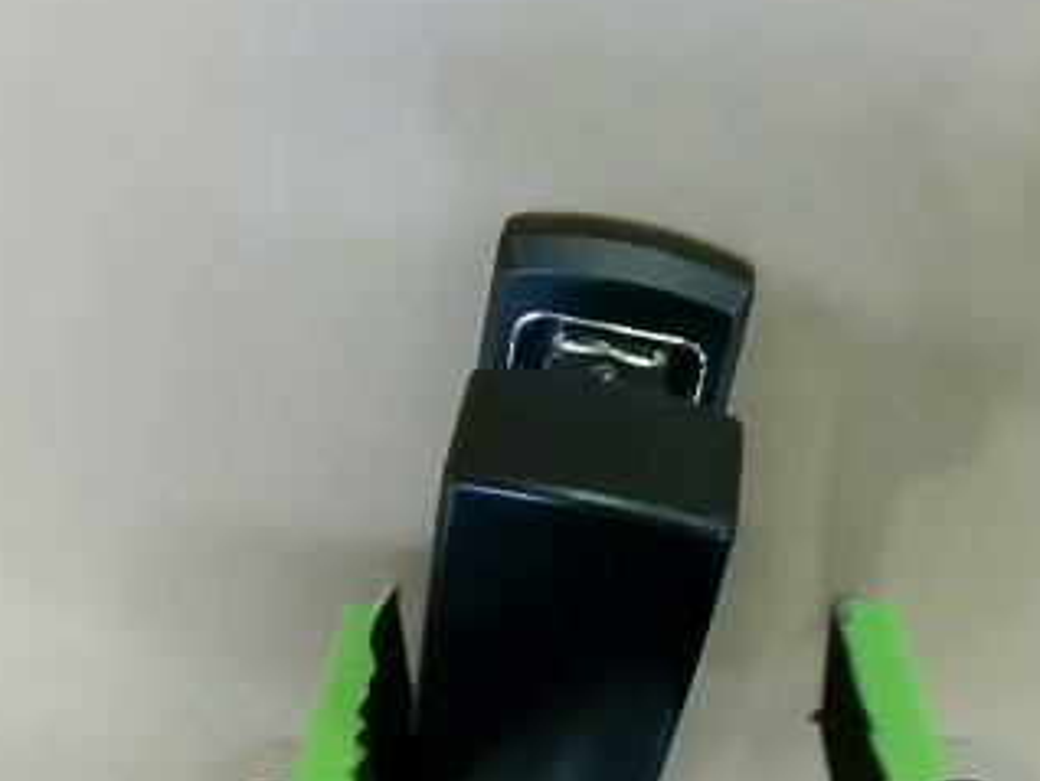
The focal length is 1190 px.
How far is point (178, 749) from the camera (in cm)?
18.5
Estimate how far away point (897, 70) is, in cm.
14.4
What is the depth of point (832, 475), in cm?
16.2
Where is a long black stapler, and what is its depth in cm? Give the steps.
Position in the image: (580, 563)
Endpoints: (427, 603), (701, 649)
Size in the image = √((701 - 427)² + (649 - 603)²) = 278 px
Physical size ≈ 2.5 cm
Distance from the camera = focal length · physical size / size in the image = 1190 · 2.5 / 278 = 10.7 cm
